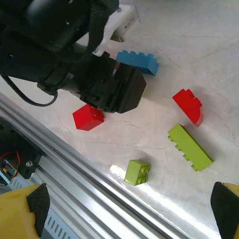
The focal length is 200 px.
Question: how about the point at (51, 26), is it farther than 92 mm from the camera
Return a boolean.
Answer: True

Question: Checking: how far is the green brick at (190, 147) from my camera right now? Tell me briefly.
Answer: Looks like 241 mm.

Question: camera distance: the point at (55, 198) less than the point at (144, 130)? Return a boolean.
Answer: False

Question: I want the one farther from the camera, the point at (33, 150) or the point at (124, 55). Tell me briefly.
Answer: It's the point at (33, 150).

Question: Which of the two, the point at (110, 119) or the point at (145, 193), is further from the camera? Tell me briefly.
Answer: The farther one is the point at (110, 119).

Question: Give me the direct distance from the point at (55, 198) to the green brick at (190, 147). Tell me briefly.
Answer: roughly 279 mm

Question: How far is the point at (145, 193) from the point at (124, 55)? Tell me briefly.
Answer: Looks like 218 mm.

